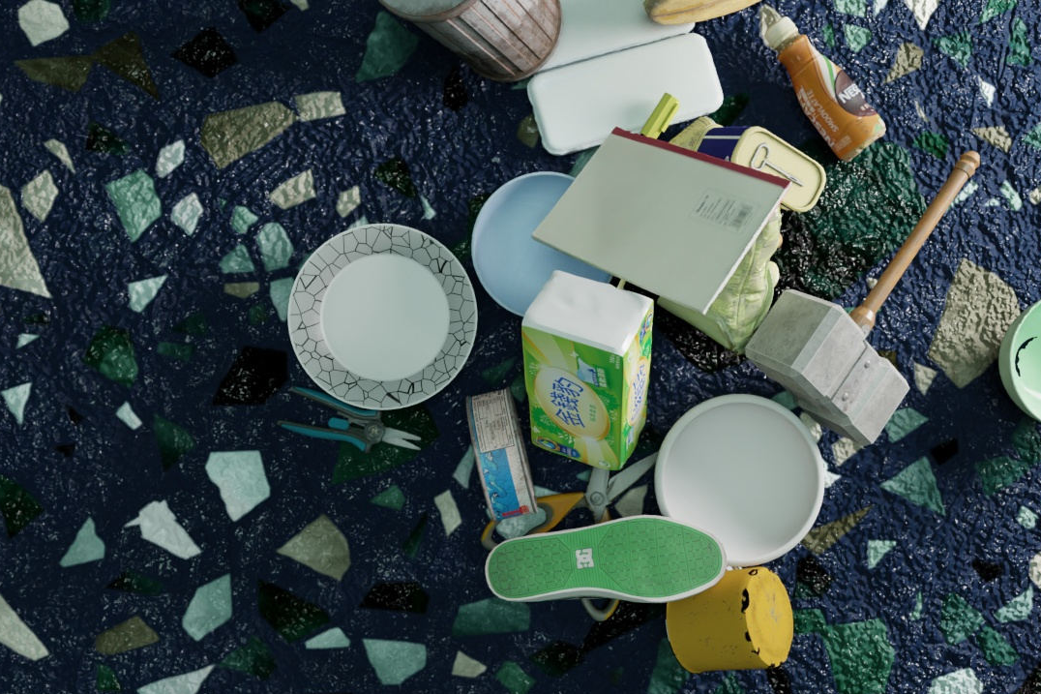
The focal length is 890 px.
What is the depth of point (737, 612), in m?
0.857
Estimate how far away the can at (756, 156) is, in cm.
92.1
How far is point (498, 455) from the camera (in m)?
0.867
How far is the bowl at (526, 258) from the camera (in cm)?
92.9
